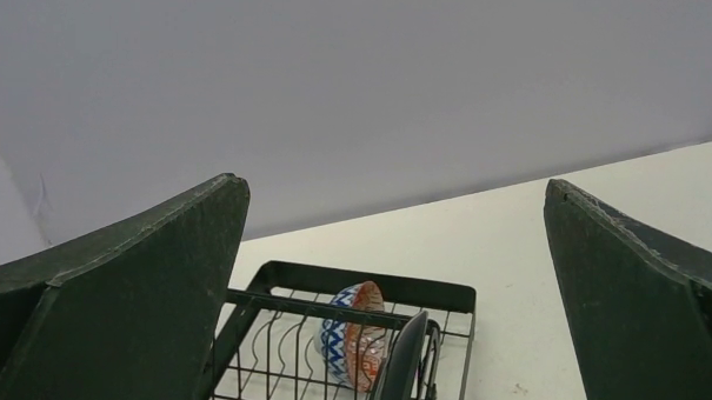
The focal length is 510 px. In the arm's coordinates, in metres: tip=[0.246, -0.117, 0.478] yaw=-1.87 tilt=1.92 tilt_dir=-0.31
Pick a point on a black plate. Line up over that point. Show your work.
Black plate: pixel (411, 361)
Spot straight below the gripper: below the picture
Error right in the picture: about 0.002 m
Error up in the picture: about 0.046 m
Picture right, in the arm's axes = (cos(yaw), sin(yaw)) = (cos(-1.87), sin(-1.87)) = (-0.295, -0.956)
Picture up, in the arm's axes = (-sin(yaw), cos(yaw)) = (0.956, -0.295)
Move = error right * picture right + error up * picture up = 0.002 * (-0.295, -0.956) + 0.046 * (0.956, -0.295) = (0.043, -0.015) m
Target = tip + move = (0.246, -0.117) + (0.043, -0.015) = (0.289, -0.132) m
Distance to move = sqrt(0.043^2 + (-0.015)^2) = 0.046 m
Lined up before moving (within 0.02 m)? 0.046 >= 0.02, so no
